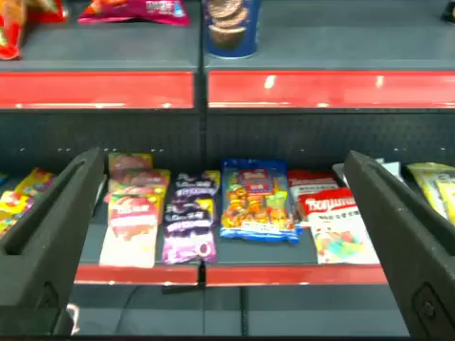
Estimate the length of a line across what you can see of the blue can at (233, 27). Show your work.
Physical size ≈ 5.4 cm
Edge pixels: (207, 27), (256, 27)
Apparent size = 256 − 207 = 49 px
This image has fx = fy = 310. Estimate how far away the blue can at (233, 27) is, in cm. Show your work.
Depth = focal length × physical size / apparent size = 310 × 5.4 / 49 = 34.2 cm
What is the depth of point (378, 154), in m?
0.812
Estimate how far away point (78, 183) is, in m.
0.108
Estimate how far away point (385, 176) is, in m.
0.107
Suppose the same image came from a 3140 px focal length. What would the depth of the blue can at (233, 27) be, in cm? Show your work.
Depth = focal length × physical size / apparent size = 3140 × 5.4 / 49 = 346.0 cm
